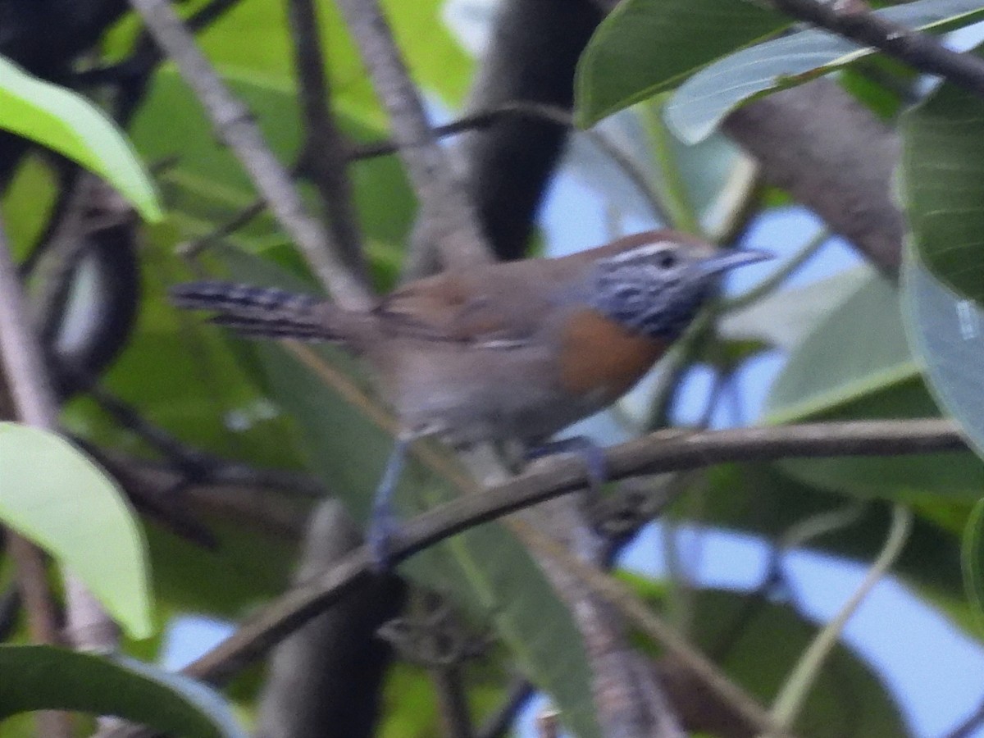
In this picture, how far from the camera is the twig at x=461, y=128? No need to be exact.
Answer:
46 centimetres
Can you tell how far the point at x=141, y=355 is from the camera? No need to be exact.
Answer:
53 centimetres
How far from the point at x=141, y=355 is the twig at x=461, y=128? No need to be exact.
Answer:
13 centimetres
Out of the point at x=958, y=394 and the point at x=393, y=84, which one is the farther away?
Answer:
The point at x=393, y=84
Need depth of the bird from the camera. No need to be exact.
Answer:
51 centimetres
Compute the depth of the point at x=781, y=162 in camera coordinates. No need to be exact.
Answer:
47 centimetres
